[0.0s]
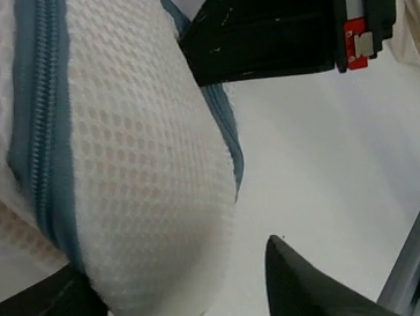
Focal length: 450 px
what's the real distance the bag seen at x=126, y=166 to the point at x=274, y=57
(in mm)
distance from the bag seen at x=126, y=166 to the point at x=274, y=57 is roughly 110 mm
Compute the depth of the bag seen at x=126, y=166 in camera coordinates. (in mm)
The picture puts the bag seen at x=126, y=166 at a depth of 122 mm.
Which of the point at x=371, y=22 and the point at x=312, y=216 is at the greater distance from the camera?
Measured from the camera, the farther of the point at x=371, y=22 and the point at x=312, y=216 is the point at x=312, y=216.
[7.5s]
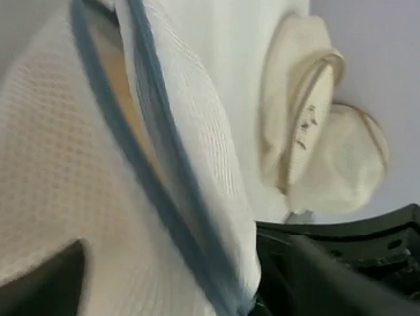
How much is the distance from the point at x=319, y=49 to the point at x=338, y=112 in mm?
The distance separating the point at x=319, y=49 and the point at x=338, y=112 is roughly 148 mm.
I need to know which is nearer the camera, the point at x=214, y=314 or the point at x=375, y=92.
Of the point at x=214, y=314 and the point at x=375, y=92, the one in front from the camera's view is the point at x=214, y=314.
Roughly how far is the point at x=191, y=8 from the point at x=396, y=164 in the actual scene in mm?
Taking depth into account, the point at x=191, y=8 and the point at x=396, y=164 are 506 mm apart.
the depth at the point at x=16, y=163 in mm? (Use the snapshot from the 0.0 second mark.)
The camera depth at the point at x=16, y=163 is 111 mm.
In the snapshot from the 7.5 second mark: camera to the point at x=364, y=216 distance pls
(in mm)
In camera coordinates, the point at x=364, y=216 has a depth of 778 mm.
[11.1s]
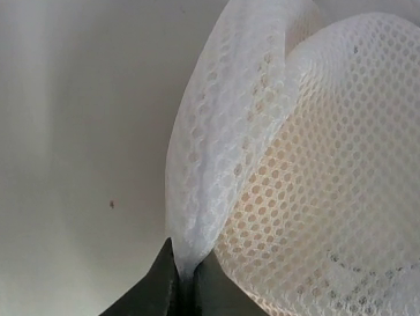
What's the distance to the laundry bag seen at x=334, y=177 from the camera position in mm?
The estimated depth of the laundry bag seen at x=334, y=177 from the camera is 150 mm.
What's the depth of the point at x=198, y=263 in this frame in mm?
By my estimate, the point at x=198, y=263 is 115 mm from the camera.
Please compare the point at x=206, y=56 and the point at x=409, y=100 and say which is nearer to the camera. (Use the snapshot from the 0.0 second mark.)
In the depth comparison of the point at x=206, y=56 and the point at x=409, y=100, the closer one is the point at x=206, y=56.
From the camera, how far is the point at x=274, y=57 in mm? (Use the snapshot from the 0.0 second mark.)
From where the picture was taken, the point at x=274, y=57 is about 208 mm away.
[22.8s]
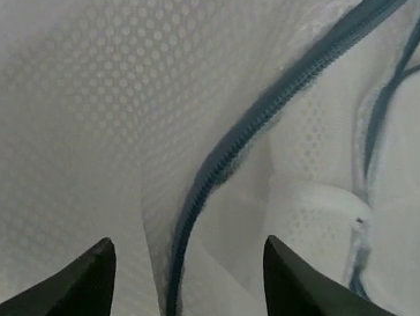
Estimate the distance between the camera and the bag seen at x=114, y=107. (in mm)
The bag seen at x=114, y=107 sits 182 mm from the camera.
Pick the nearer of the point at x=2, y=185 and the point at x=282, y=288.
Of the point at x=2, y=185 and the point at x=282, y=288, the camera is closer to the point at x=282, y=288.
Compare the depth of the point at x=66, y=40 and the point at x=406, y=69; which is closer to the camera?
From the camera's viewpoint, the closer of the point at x=66, y=40 and the point at x=406, y=69 is the point at x=66, y=40.
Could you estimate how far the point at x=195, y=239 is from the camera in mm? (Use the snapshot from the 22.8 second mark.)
The range from the camera to the point at x=195, y=239 is 208 mm.
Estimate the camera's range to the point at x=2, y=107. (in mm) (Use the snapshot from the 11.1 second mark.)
The z-distance from the camera to the point at x=2, y=107 is 155 mm.
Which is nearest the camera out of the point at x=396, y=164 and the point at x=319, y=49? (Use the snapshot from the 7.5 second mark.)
Of the point at x=396, y=164 and the point at x=319, y=49, nearest the camera position is the point at x=319, y=49.
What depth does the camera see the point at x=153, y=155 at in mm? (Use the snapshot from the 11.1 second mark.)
The estimated depth of the point at x=153, y=155 from the camera is 222 mm.
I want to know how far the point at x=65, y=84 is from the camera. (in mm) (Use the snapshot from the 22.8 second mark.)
The camera is separated from the point at x=65, y=84 by 173 mm.
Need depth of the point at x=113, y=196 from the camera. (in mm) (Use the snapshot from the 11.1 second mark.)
The camera is separated from the point at x=113, y=196 by 202 mm.
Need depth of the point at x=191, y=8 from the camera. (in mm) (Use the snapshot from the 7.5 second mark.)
The point at x=191, y=8 is at a depth of 345 mm.
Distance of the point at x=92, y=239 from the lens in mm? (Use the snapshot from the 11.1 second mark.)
The distance from the camera to the point at x=92, y=239 is 194 mm.
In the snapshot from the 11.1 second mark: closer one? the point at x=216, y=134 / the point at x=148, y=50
From the camera's viewpoint, the closer of the point at x=216, y=134 and the point at x=148, y=50 is the point at x=216, y=134.
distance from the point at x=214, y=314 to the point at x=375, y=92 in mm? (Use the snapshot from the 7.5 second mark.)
From the point at x=214, y=314 to the point at x=375, y=92 it is 623 mm.
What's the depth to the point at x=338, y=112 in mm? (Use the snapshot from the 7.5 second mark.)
Seen from the camera, the point at x=338, y=112 lies at a depth of 672 mm.
